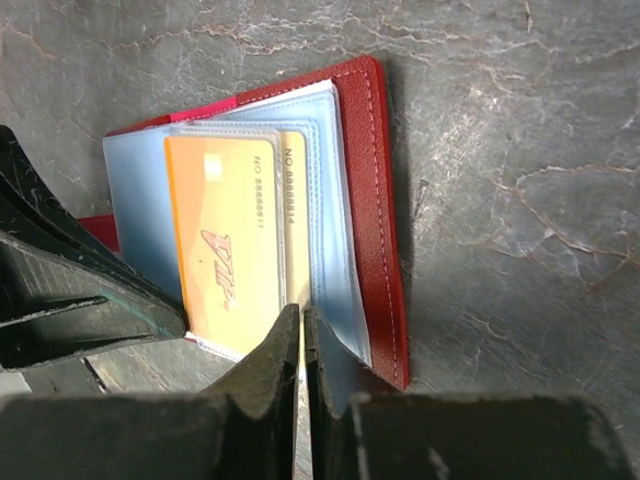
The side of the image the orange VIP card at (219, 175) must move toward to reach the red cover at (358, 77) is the right.
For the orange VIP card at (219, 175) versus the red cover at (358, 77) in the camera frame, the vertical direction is down.
